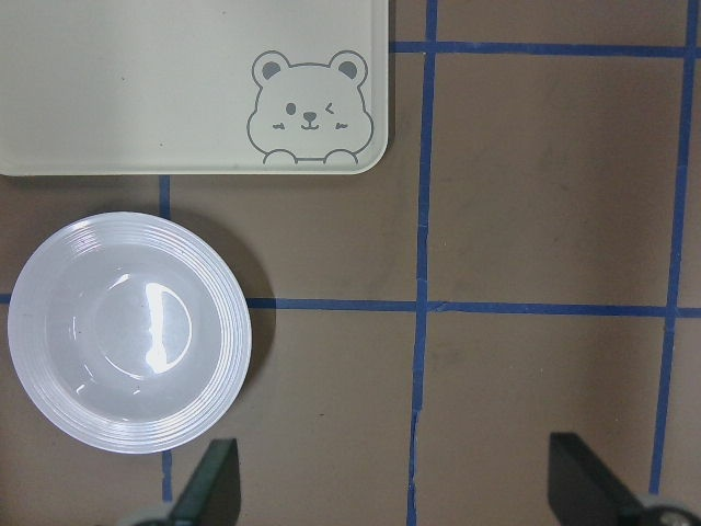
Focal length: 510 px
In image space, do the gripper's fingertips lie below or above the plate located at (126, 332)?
Below.
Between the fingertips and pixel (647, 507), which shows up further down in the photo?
Pixel (647, 507).
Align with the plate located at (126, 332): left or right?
Left.
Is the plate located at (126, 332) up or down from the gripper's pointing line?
Down.
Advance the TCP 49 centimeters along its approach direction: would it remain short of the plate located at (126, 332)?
No.
